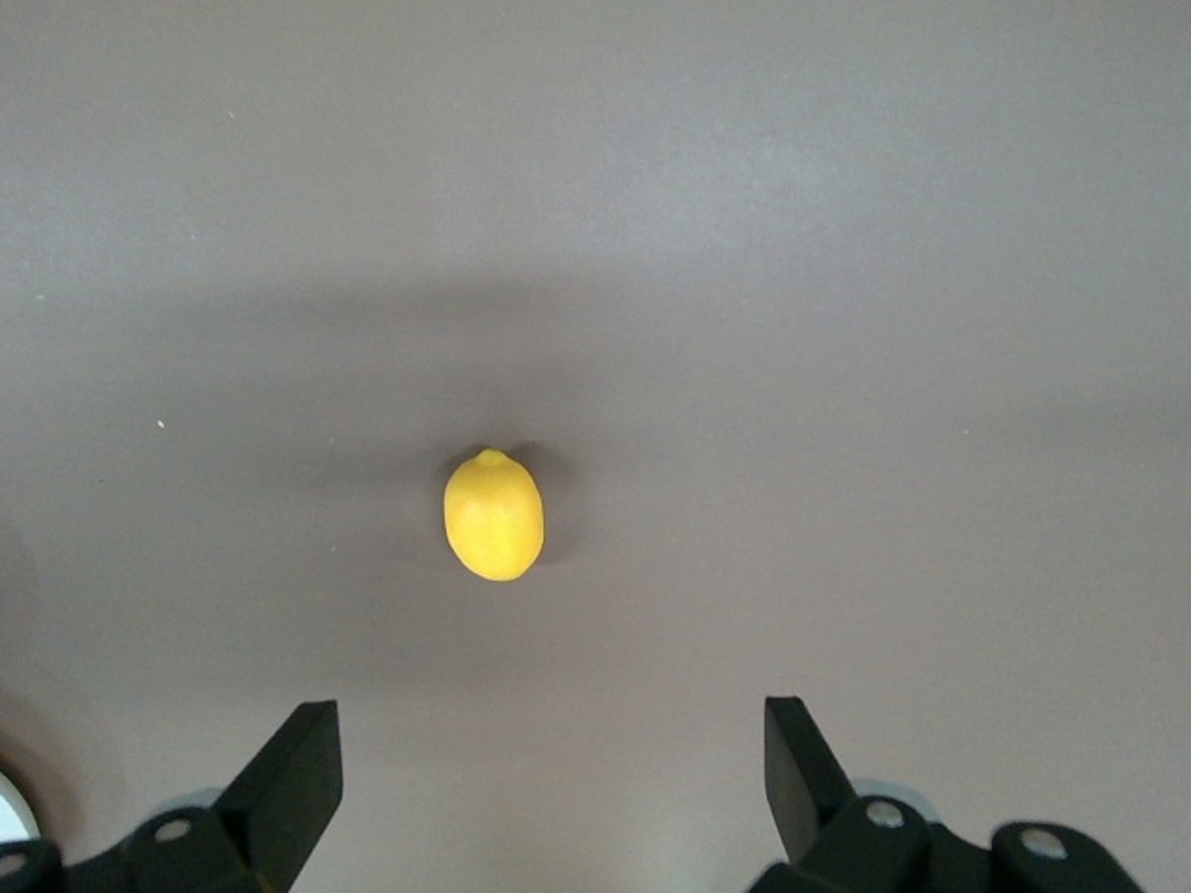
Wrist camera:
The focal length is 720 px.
The real width of the lemon at (494, 519) is roughly 6.2 cm.
The lemon at (494, 519) sits 45.7 cm from the camera.
